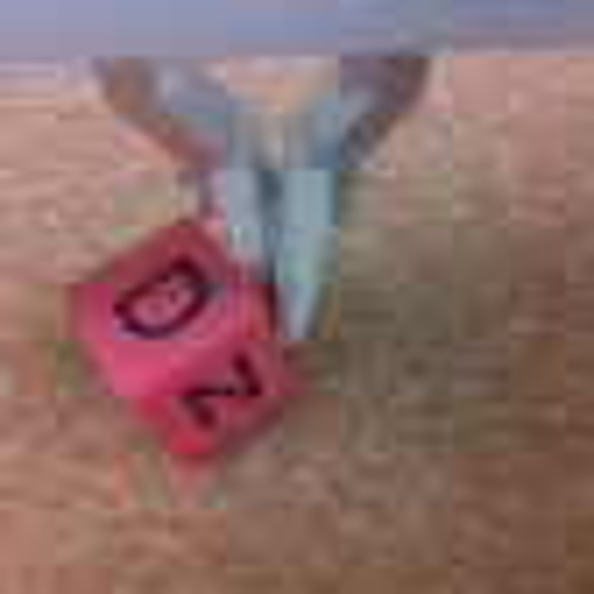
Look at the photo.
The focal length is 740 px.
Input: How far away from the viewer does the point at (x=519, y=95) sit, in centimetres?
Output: ~24.4 centimetres
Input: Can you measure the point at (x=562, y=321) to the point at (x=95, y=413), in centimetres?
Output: ~11.9 centimetres
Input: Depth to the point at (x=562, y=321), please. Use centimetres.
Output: ~19.0 centimetres
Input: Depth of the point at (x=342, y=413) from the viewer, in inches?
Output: ~7.0 inches
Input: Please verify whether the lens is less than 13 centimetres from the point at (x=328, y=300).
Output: No
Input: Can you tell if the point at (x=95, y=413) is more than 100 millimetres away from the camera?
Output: Yes
